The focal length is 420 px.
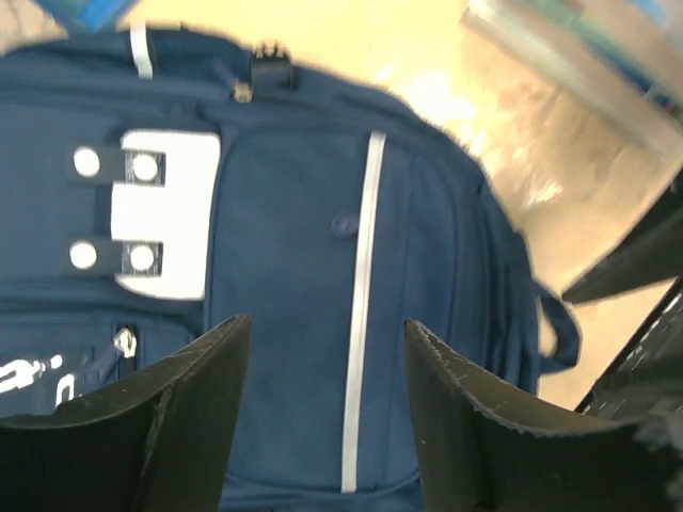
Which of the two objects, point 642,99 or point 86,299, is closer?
point 86,299

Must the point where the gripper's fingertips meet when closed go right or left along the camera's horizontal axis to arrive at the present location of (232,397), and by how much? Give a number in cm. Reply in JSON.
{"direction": "left", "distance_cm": 2.5}

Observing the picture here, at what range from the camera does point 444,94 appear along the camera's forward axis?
35.2 cm

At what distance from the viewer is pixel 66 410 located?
0.07 meters

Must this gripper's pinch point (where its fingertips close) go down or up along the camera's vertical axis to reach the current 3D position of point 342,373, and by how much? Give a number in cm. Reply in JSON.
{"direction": "down", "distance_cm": 5.5}

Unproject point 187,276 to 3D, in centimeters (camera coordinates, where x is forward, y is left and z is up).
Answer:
(28.2, 11.1, -1.5)

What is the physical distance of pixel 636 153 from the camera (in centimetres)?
34.9

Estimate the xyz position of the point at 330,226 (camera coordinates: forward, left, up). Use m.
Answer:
(0.280, 0.010, 0.020)

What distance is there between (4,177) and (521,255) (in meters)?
0.36

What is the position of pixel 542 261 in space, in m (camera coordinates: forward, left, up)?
(0.347, -0.171, -0.006)

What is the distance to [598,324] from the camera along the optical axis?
0.35 meters

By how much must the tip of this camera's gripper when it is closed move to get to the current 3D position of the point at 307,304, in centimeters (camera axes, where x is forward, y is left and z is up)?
(12.6, 1.7, -0.9)

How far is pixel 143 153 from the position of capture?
27.7 cm

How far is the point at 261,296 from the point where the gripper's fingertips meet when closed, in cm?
13.7

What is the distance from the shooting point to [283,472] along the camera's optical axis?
270 millimetres

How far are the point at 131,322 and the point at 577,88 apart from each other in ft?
1.33

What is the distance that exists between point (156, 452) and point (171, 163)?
247 mm

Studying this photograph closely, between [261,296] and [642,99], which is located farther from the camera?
[642,99]

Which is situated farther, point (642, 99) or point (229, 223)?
point (642, 99)

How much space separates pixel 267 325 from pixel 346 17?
0.28 meters

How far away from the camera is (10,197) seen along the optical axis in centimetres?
26.1

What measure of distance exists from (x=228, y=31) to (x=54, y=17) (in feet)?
0.43

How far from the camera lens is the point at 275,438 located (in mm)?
271

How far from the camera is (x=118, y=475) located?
62 mm

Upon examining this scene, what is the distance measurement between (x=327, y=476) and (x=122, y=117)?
0.28m
